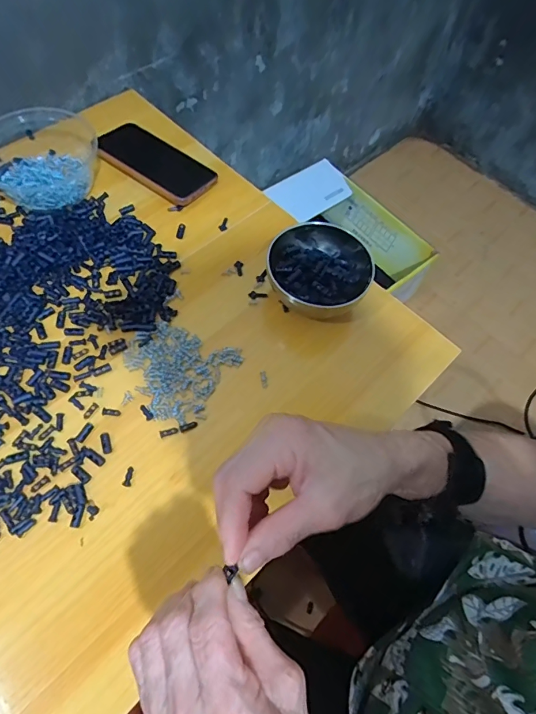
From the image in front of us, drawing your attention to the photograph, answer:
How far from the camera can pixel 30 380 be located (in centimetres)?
42.4

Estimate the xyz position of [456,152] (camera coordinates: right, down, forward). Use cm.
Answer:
(63.1, -68.5, 145.0)

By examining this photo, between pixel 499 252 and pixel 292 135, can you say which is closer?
pixel 292 135

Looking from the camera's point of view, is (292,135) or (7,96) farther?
(292,135)

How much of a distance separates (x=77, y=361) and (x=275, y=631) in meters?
0.349

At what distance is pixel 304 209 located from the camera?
41.05 inches

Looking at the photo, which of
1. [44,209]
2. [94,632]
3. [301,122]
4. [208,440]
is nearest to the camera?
[94,632]

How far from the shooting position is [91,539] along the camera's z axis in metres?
0.366

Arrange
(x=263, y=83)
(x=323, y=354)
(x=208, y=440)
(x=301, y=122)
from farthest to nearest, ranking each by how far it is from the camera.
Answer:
(x=301, y=122)
(x=263, y=83)
(x=323, y=354)
(x=208, y=440)

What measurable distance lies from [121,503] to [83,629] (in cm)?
9.5

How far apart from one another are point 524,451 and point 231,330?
0.952 feet

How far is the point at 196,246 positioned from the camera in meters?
0.516

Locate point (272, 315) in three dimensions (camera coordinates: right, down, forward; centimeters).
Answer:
(0.5, -4.6, 47.7)

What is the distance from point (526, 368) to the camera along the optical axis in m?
1.046

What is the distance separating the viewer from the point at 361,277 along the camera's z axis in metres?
0.473

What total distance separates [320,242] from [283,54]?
1.966 ft

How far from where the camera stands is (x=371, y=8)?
944mm

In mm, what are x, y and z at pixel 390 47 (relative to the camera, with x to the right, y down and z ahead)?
(306, -773, 1079)

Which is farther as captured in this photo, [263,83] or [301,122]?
[301,122]

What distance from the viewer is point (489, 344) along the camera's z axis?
1070 mm

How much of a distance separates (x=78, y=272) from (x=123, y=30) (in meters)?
0.366

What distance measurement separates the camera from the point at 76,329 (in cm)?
45.2

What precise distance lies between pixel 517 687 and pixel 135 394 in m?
0.369
